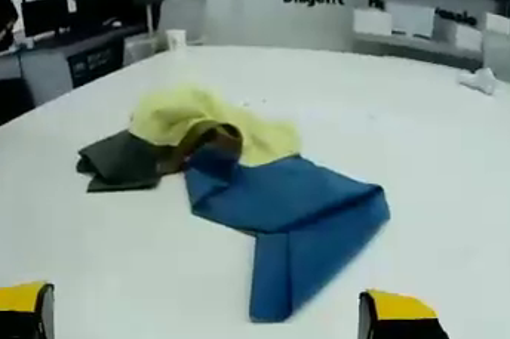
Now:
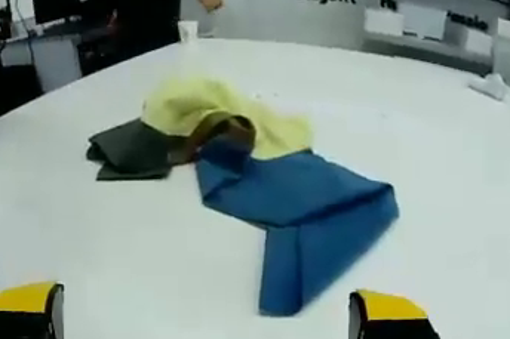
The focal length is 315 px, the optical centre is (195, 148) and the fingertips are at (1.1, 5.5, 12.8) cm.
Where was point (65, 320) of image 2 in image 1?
[56, 321]
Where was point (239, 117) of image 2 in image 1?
[226, 125]
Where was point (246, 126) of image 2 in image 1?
[234, 134]
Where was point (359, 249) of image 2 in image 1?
[348, 253]
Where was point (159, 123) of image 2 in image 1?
[146, 134]
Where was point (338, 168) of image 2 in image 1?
[327, 171]
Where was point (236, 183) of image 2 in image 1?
[224, 191]
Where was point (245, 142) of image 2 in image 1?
[232, 150]
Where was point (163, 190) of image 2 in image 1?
[153, 200]
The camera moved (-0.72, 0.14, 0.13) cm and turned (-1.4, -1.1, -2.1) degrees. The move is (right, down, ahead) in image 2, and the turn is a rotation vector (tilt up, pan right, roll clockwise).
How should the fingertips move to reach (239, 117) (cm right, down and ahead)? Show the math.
Match in image 1: (226, 125)
Lens distortion: small
Without the rotation = (226, 125) rotated by (1.4, 1.1, 2.1) degrees = (233, 118)
Shift in x = 233 − 239 = -6 px, too small to triangulate
Estimated depth ≈ 34.9 cm
Right of the camera = (x − centre x) × depth ÷ focal length = (239 − 195) × 34.9 ÷ 315 = 4.9 cm
Down from the camera = (y − centre y) × depth ÷ focal length = (117 − 148) × 34.9 ÷ 315 = -3.4 cm
From the fingertips = (right, down, depth) − fingertips = (4.9, -3.4, 34.9) − (1.1, 5.5, 12.8) = (3.8, -8.9, 22.1) cm
Between the fingers? no
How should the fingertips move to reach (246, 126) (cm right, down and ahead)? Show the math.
Match in image 1: (234, 134)
Lens distortion: small
Without the rotation = (234, 134) rotated by (1.4, 1.1, 2.1) degrees = (241, 128)
Shift in x = 241 − 246 = -5 px, too small to triangulate
Estimated depth ≈ 34.1 cm
Right of the camera = (x − centre x) × depth ÷ focal length = (246 − 195) × 34.1 ÷ 315 = 5.5 cm
Down from the camera = (y − centre y) × depth ÷ focal length = (126 − 148) × 34.1 ÷ 315 = -2.4 cm
From the fingertips = (right, down, depth) − fingertips = (5.5, -2.4, 34.1) − (1.1, 5.5, 12.8) = (4.4, -7.9, 21.3) cm
Between the fingers? no
